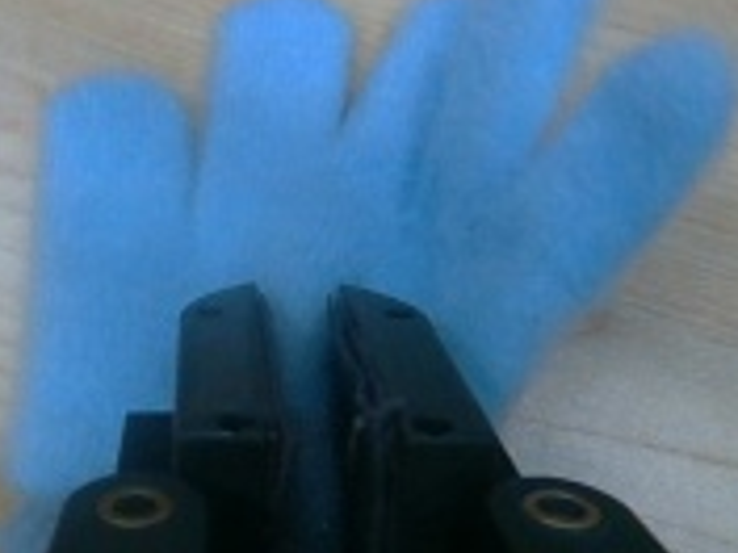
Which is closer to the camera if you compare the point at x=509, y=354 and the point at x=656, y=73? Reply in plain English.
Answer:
the point at x=509, y=354
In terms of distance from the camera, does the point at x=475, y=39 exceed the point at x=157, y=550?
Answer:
Yep
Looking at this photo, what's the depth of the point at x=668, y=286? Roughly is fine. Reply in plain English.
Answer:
The depth is 0.13 meters.
